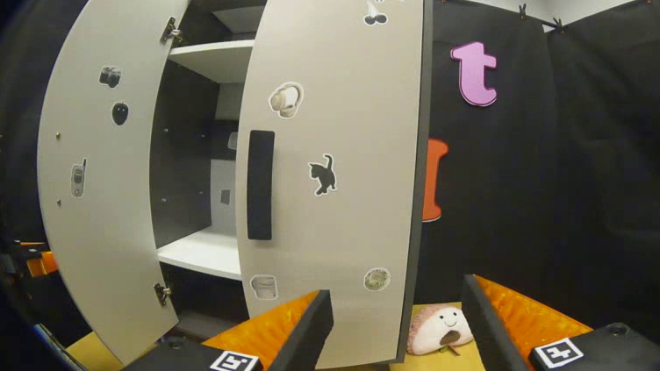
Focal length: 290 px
**Question:** Tell me the distance from the camera to the small plush toy at (439, 330). Use inches. Use a full sentence.
**Answer:** The small plush toy at (439, 330) has a depth from the camera of 23.5 inches.

**Question:** is the cabinet at (211, 109) closer than 60 inches to the camera
(yes/no)
**Answer:** Yes.

**Question:** Can you see whether the surface at (330, 32) or the surface at (462, 334) is farther from the camera? Use a full sentence.
**Answer:** Looking at the surface at (330, 32) and the surface at (462, 334), the one further back is the surface at (462, 334).

**Question:** camera to the surface at (403, 11) distance pls
Use inches. Use a full sentence.
**Answer:** The estimated depth of the surface at (403, 11) from the camera is 14.7 inches.

**Question:** Tell me: the surface at (371, 338) or the surface at (482, 17), which is nearer the camera? Use a full sentence.
**Answer:** For the surface at (371, 338) versus the surface at (482, 17), closer to the camera is the surface at (371, 338).

**Question:** the surface at (278, 274) further than 9 inches from cam
(yes/no)
**Answer:** Yes.

